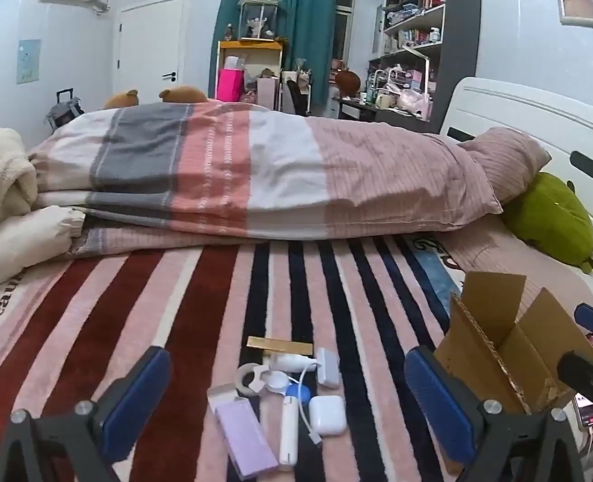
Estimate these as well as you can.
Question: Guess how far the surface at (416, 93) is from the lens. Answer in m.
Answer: The camera is 1.393 metres from the surface at (416, 93).

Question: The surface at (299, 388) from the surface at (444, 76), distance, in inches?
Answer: Around 63.8 inches.

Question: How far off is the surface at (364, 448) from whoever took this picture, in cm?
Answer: Depth: 22.7 centimetres.

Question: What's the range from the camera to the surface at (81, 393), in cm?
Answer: Roughly 23.6 centimetres.

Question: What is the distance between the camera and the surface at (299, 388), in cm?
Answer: It's about 28.8 centimetres away.

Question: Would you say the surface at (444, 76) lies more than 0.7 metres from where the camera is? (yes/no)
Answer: Yes

